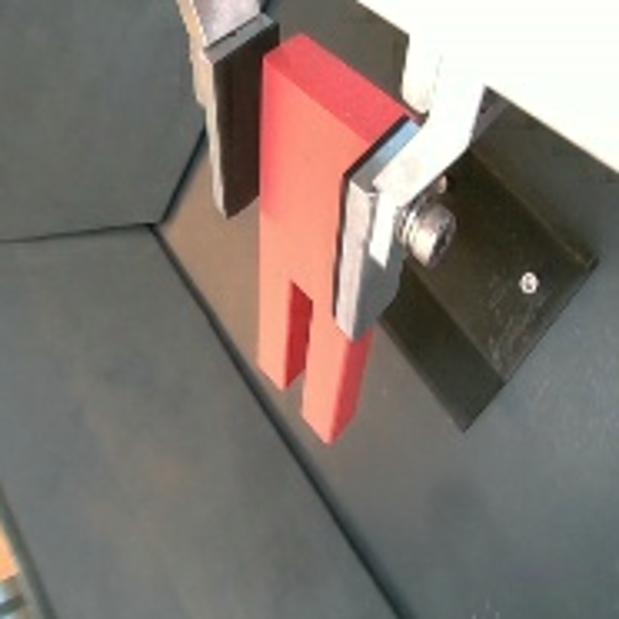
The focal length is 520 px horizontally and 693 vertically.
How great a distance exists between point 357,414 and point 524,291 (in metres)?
0.137

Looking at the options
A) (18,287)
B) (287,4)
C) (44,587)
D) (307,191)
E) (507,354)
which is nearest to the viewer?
(307,191)

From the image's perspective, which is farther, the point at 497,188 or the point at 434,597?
the point at 434,597

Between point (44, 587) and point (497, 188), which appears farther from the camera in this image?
point (44, 587)

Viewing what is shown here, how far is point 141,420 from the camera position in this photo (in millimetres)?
422

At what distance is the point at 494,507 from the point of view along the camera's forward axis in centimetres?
35.6

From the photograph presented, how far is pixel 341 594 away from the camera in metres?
0.382

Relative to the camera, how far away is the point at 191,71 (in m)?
0.442

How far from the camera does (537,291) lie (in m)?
0.335

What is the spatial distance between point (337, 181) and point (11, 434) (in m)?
0.392

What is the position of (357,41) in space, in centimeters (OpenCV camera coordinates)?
(3.5, -15.0, 39.7)

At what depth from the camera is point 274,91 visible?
13.1cm

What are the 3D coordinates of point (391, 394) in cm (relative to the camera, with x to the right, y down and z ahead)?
(6.0, 4.8, 38.9)

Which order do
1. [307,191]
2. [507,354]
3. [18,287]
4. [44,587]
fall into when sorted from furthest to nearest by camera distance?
[18,287], [44,587], [507,354], [307,191]

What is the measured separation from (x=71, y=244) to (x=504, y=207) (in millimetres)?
380

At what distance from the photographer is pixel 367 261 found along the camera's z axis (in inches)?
4.51

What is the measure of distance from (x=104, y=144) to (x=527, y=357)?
369 millimetres

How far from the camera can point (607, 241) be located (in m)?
0.323

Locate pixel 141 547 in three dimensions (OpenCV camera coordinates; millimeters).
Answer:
(-129, 137, 384)

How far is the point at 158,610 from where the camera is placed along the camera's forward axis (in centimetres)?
36.8

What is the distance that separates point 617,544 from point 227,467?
27.0 cm

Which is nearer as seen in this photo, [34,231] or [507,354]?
[507,354]
